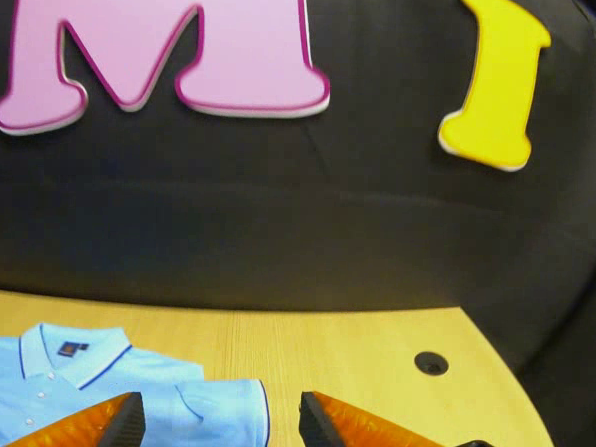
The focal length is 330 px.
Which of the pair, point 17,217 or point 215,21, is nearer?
point 215,21

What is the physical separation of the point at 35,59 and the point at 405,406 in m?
0.606

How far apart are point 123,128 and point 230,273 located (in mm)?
252

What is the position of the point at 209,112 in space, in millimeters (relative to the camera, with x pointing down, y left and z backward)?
(-131, 84, -302)

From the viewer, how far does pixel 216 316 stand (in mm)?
436

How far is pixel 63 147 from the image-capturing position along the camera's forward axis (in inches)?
11.11

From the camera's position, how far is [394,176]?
1.237 feet

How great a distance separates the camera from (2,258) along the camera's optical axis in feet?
1.114

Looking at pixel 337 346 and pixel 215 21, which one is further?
pixel 337 346

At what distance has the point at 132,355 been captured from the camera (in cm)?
33.3

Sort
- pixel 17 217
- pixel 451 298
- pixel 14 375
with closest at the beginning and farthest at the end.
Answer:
pixel 14 375 < pixel 17 217 < pixel 451 298

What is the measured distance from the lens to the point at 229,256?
1.329ft

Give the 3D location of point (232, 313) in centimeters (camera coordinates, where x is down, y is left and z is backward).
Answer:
(15.1, 9.4, -44.7)

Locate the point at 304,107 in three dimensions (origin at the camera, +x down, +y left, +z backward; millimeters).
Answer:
(-138, -12, -318)

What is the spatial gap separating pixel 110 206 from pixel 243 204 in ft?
0.533

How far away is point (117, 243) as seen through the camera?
14.45 inches

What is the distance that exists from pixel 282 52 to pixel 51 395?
0.495 metres

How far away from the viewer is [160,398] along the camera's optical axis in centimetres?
26.1

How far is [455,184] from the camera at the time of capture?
0.393 metres

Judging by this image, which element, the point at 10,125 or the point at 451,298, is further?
the point at 451,298

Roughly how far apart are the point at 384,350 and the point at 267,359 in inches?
6.34

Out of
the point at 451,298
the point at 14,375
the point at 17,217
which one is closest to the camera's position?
the point at 14,375

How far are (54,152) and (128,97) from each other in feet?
0.388
